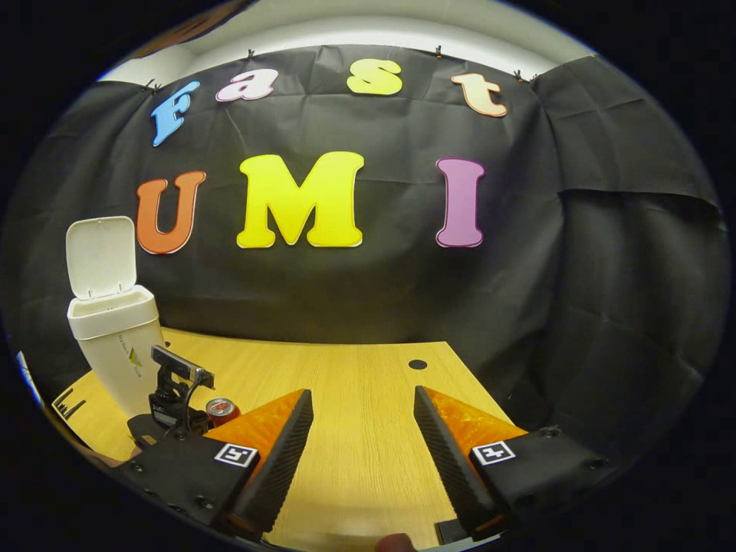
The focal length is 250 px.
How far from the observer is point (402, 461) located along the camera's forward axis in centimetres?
29.9

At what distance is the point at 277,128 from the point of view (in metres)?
0.607

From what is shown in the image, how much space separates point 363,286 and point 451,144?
22.95 inches

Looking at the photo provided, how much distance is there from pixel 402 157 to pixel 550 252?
0.610 m

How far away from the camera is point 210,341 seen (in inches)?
27.13

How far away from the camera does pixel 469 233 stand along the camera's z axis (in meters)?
0.685

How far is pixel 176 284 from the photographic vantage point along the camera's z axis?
647mm

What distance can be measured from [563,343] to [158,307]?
1478 millimetres

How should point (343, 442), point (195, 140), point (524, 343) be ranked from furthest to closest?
point (524, 343), point (195, 140), point (343, 442)

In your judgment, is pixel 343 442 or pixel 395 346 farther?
pixel 395 346

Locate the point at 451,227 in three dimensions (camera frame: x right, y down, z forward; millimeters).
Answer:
(244, -163, 678)

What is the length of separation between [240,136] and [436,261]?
2.561 feet

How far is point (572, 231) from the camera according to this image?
614 millimetres

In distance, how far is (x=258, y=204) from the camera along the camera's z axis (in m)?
0.640

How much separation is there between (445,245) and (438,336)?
34.3 centimetres

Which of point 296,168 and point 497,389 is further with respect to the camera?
point 497,389

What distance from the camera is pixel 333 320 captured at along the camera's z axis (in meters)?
0.741

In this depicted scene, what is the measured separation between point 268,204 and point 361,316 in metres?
0.473

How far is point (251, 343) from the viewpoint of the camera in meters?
0.723

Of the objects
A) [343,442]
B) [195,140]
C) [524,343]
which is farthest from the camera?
[524,343]

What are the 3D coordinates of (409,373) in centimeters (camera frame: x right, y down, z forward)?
(11.3, 29.7, 60.3)

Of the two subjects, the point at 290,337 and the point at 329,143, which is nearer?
the point at 329,143

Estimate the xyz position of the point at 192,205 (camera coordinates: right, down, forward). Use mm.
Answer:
(-568, -267, 615)
